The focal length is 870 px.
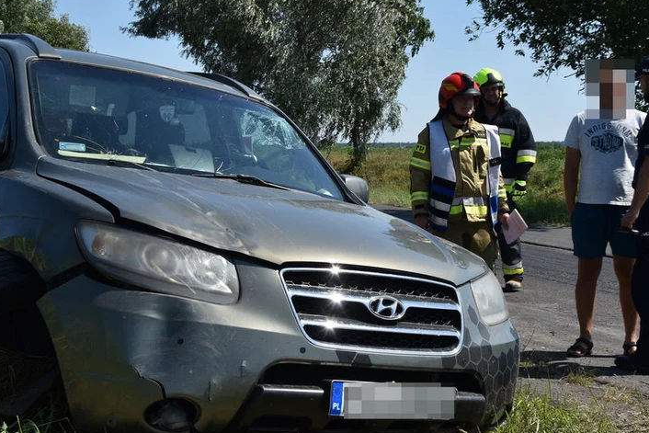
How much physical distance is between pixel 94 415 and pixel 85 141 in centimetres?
148

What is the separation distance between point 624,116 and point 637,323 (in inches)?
60.2

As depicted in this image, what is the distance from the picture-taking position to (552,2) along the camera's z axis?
805 inches

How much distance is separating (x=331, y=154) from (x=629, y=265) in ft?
128

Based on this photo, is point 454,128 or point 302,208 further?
point 454,128

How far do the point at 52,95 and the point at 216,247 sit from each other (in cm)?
154

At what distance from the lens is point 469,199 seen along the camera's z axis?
6.03 metres

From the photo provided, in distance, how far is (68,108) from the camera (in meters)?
4.03

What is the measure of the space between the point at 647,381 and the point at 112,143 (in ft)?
11.8

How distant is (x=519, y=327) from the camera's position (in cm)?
705

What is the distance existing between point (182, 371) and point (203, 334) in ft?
0.45

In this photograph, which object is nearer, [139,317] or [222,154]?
[139,317]

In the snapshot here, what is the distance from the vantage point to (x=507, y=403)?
141 inches

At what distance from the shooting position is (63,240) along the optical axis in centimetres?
307

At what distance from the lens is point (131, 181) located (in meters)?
3.53

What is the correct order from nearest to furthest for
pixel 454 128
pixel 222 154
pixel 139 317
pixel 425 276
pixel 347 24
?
pixel 139 317, pixel 425 276, pixel 222 154, pixel 454 128, pixel 347 24

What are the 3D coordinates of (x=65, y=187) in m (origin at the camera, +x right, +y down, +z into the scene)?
(-1.00, -0.11, 3.36)

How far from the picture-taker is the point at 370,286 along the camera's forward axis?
3.18 metres

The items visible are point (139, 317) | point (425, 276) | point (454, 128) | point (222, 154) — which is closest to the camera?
point (139, 317)

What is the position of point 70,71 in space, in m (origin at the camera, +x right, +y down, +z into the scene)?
(-1.25, -0.71, 4.26)

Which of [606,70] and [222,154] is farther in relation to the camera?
[606,70]

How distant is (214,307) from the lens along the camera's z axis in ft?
9.49

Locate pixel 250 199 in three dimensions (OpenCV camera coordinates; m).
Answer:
(-0.31, -0.07, 3.63)
